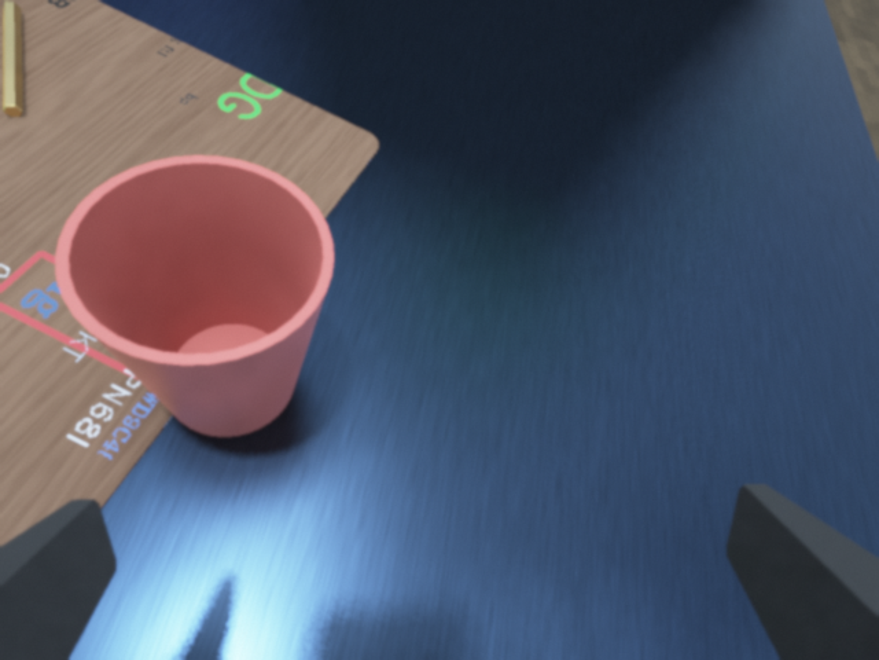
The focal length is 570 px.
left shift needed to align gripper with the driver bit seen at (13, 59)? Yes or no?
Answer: yes
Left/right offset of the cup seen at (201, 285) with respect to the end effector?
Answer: 8.2 cm to the left
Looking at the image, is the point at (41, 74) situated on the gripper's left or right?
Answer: left
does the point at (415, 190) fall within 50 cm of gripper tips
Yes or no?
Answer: yes
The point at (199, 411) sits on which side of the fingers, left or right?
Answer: left
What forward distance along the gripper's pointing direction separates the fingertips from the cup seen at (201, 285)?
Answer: 12.1 cm
